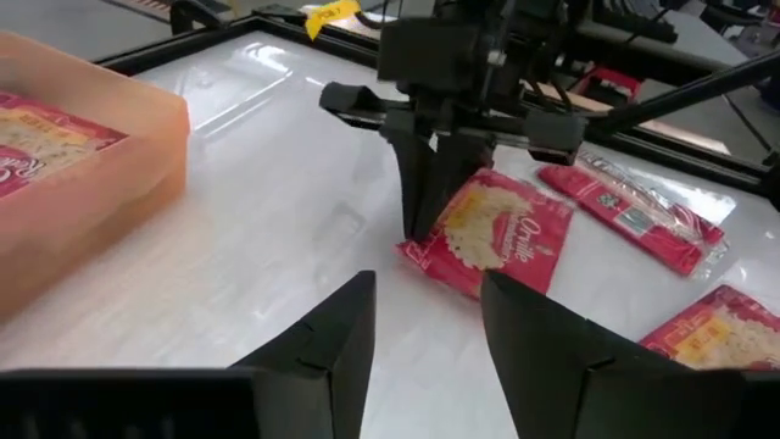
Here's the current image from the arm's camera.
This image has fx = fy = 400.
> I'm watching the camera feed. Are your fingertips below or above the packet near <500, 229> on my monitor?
below
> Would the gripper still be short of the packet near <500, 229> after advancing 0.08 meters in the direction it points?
yes
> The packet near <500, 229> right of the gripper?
yes
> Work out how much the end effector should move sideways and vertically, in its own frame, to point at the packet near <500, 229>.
right 0.074 meters, down 0.057 meters
